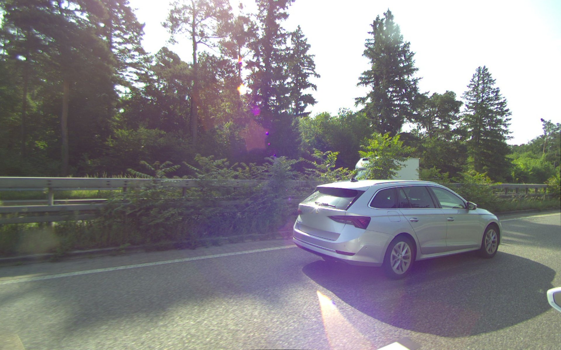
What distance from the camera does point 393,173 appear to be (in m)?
10.8

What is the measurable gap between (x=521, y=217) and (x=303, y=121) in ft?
111

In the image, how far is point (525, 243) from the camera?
665 cm

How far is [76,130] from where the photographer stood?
110 feet

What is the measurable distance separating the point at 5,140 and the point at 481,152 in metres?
82.0

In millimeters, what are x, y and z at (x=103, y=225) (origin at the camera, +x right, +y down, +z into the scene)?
(-3566, 933, 5742)

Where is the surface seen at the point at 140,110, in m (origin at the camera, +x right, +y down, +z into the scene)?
(-21.44, -9.72, 43.54)

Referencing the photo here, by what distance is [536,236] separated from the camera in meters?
7.48

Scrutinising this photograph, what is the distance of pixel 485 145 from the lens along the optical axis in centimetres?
6436

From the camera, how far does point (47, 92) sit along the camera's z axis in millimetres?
33866

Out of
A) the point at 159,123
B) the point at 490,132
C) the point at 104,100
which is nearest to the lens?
the point at 104,100

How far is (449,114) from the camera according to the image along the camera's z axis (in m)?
53.0

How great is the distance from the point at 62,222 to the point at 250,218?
4.53 metres

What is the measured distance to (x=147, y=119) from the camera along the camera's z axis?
151 ft

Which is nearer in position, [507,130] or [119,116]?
[119,116]

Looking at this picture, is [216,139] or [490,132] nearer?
[216,139]

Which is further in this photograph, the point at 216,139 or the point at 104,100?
the point at 216,139

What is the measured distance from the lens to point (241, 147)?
32952mm

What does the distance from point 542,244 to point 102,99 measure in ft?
130

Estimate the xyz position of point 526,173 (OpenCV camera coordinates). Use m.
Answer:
(62.03, -0.99, 73.06)

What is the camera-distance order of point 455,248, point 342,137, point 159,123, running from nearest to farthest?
point 455,248, point 342,137, point 159,123

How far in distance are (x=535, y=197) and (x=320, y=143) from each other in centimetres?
3296

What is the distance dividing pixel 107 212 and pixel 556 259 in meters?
8.84
